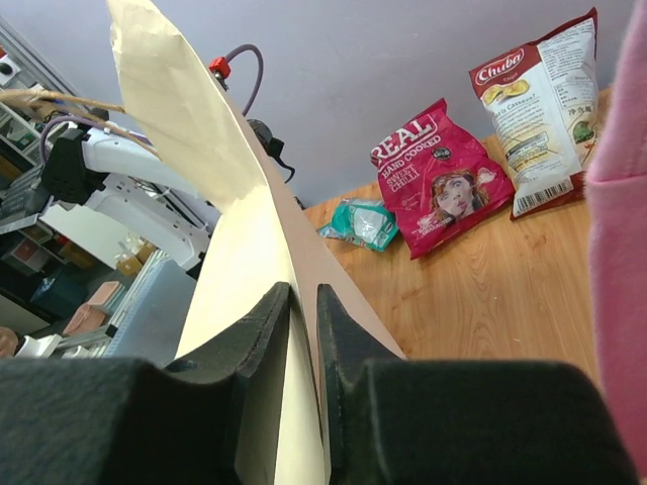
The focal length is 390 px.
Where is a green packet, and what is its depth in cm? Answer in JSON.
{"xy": [362, 222], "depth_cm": 68.6}
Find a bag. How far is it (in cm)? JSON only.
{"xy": [538, 90], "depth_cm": 53.1}
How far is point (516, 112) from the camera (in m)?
0.545
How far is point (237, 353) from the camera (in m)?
0.081
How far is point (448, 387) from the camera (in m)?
0.032
